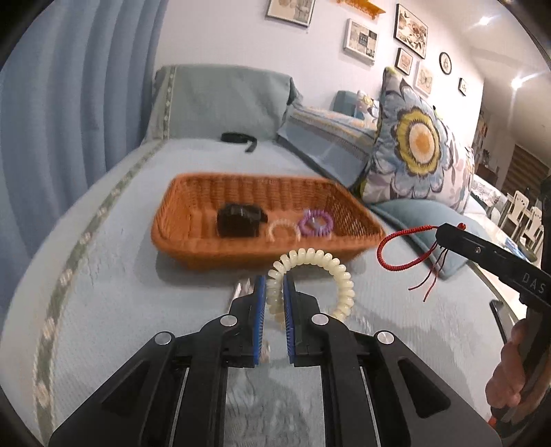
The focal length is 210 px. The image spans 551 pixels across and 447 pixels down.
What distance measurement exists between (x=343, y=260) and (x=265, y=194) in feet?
0.572

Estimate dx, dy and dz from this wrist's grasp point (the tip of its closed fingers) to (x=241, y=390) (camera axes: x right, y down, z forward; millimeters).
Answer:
(-28, 101, 6)

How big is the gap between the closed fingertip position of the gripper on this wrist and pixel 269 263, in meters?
0.119

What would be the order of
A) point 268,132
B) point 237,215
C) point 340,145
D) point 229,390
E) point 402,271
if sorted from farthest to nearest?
point 268,132, point 340,145, point 402,271, point 237,215, point 229,390

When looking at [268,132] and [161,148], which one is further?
[268,132]

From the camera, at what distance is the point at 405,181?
460mm

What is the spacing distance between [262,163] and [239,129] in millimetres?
530

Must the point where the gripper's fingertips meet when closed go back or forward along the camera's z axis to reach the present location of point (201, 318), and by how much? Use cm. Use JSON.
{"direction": "forward", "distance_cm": 5.8}

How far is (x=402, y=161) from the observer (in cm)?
44.1

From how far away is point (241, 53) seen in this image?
974mm

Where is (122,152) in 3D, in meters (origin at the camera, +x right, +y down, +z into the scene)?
(-0.648, -0.318, 0.688)

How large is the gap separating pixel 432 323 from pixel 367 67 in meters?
1.768

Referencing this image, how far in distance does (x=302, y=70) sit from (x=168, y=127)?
0.936 meters

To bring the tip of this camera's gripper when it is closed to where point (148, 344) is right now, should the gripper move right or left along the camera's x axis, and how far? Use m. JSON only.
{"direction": "left", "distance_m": 0.048}

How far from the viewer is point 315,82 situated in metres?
1.206

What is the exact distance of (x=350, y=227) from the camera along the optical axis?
321 mm

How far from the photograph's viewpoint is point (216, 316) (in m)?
0.195

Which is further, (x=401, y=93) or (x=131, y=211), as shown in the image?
(x=401, y=93)

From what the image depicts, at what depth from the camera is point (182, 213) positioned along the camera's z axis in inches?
11.18

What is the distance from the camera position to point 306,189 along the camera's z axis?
38.6cm

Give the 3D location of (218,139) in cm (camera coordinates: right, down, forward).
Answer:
(-30.1, -46.7, 102.4)

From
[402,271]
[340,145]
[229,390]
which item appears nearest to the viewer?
[229,390]

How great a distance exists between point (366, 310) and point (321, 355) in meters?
0.197

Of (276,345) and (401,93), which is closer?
(276,345)

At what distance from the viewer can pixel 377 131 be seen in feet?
1.544

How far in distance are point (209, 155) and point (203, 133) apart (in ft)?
1.449

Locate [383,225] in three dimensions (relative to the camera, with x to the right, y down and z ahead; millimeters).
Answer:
(262, -6, 466)
